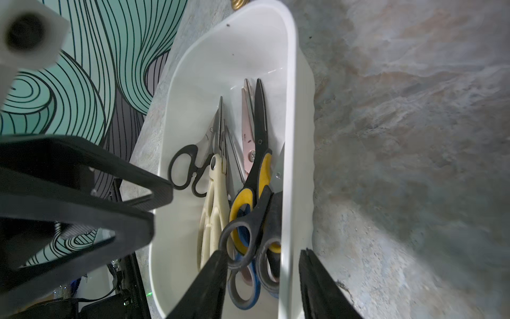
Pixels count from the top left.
Query: Which sideways error, right or left from the camera's view, does the scissors near (200, 151) have when the gripper is the reference?
Result: Left.
Query: Which side of the scissors near (200, 151) is its near side to the gripper, right or left, as the camera sees it?
Result: Right.
